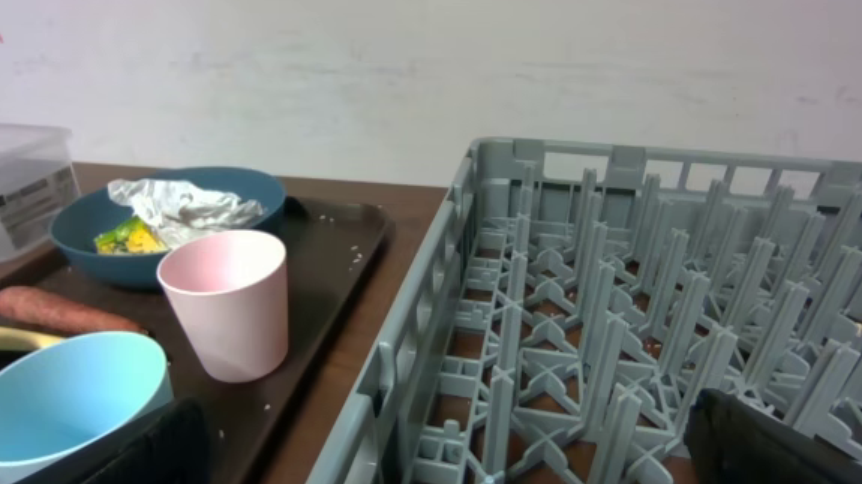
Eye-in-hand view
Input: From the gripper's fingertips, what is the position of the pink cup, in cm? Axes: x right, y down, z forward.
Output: (-15.0, -2.2, 24.1)
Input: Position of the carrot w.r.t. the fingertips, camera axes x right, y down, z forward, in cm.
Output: (-31.0, 0.2, 26.6)
